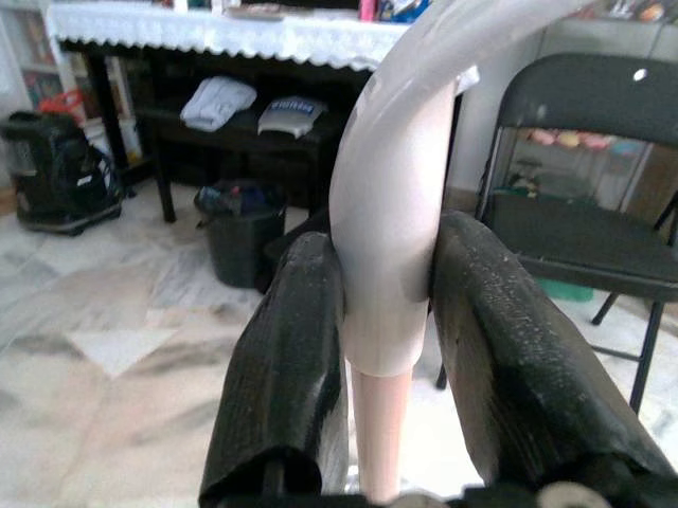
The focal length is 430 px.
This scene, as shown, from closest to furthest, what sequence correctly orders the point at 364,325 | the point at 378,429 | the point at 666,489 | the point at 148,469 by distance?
1. the point at 666,489
2. the point at 364,325
3. the point at 378,429
4. the point at 148,469

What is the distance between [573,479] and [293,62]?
1.284 meters

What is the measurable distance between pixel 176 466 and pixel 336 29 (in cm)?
110.4

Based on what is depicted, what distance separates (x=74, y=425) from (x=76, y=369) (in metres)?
0.156

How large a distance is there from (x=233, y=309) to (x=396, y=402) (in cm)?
114.5

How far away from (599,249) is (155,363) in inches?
40.94

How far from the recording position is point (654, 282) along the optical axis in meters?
0.803

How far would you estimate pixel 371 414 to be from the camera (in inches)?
4.69

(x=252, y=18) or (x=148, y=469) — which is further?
(x=252, y=18)

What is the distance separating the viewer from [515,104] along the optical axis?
96.7 cm

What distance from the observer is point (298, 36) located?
1165 millimetres

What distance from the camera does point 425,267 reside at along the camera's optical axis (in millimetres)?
91

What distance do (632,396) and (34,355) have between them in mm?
1393

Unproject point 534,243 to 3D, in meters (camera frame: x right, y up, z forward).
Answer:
(0.397, 0.004, 0.864)

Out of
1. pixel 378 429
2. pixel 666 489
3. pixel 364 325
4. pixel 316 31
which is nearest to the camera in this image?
pixel 666 489

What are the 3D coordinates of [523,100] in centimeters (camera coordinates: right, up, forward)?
(41.9, 33.3, 96.3)

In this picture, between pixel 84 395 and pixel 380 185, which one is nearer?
pixel 380 185

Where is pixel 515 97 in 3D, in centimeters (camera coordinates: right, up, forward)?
(40.1, 33.9, 96.6)

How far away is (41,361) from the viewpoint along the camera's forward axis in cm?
102.0

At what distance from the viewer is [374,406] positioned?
0.117m

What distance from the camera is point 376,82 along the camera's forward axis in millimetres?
68

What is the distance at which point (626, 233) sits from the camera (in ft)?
3.035

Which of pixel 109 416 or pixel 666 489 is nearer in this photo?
pixel 666 489
